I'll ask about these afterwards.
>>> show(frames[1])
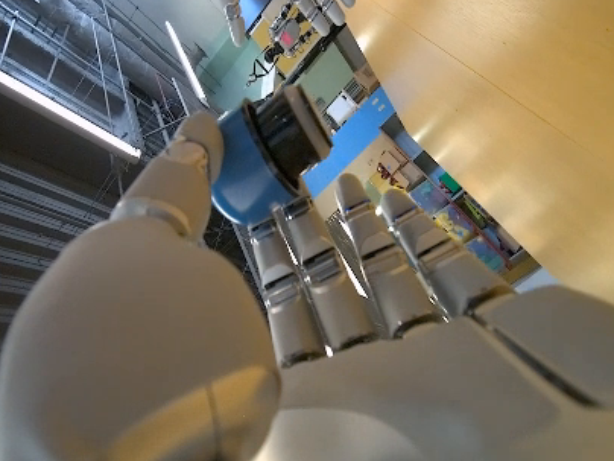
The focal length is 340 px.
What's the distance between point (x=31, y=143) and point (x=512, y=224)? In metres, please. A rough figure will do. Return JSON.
{"answer_m": 3.5}
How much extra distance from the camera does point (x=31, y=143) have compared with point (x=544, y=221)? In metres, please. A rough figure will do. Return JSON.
{"answer_m": 1.9}
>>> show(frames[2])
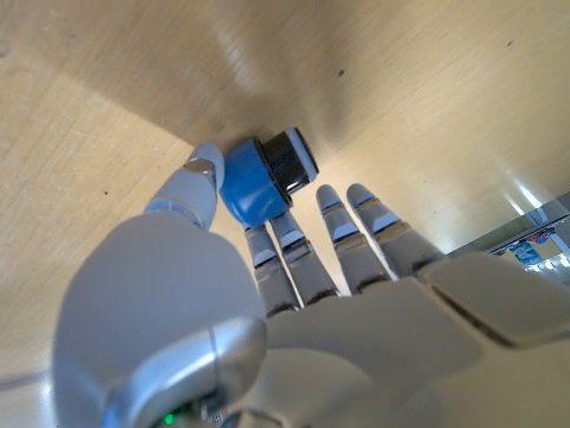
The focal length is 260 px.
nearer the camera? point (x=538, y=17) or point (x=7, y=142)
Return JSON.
{"answer": "point (x=7, y=142)"}
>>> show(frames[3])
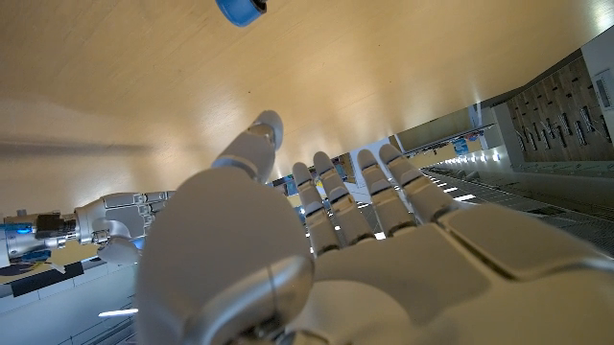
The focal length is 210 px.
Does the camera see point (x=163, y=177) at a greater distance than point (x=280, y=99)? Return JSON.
{"answer": true}
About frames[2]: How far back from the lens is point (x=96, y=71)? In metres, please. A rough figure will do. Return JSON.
{"answer_m": 0.1}
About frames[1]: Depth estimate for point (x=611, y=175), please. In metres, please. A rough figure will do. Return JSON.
{"answer_m": 0.5}
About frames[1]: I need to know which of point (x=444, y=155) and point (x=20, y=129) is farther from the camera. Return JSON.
{"answer": "point (x=20, y=129)"}
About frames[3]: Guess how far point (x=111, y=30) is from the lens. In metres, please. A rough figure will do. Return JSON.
{"answer_m": 0.2}
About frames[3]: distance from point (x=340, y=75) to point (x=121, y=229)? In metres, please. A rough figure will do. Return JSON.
{"answer_m": 0.5}
